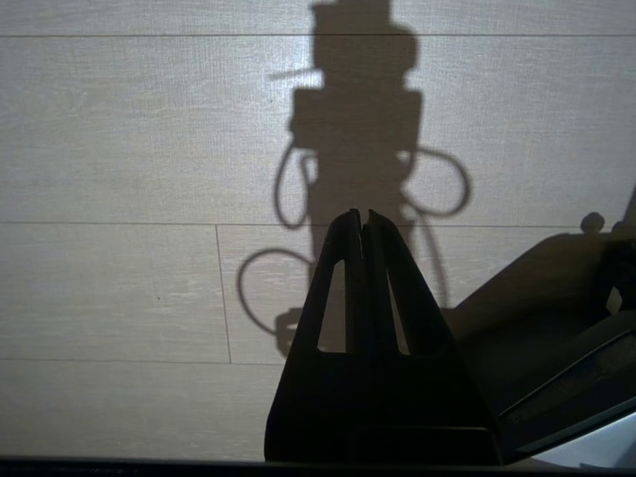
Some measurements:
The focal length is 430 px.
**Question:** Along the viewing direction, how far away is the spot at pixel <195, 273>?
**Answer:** approximately 0.510 meters

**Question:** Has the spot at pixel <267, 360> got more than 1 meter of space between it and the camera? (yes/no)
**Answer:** no

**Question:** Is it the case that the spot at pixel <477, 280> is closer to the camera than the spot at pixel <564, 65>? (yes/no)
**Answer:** no

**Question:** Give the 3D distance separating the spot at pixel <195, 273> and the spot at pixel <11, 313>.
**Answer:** approximately 0.252 meters

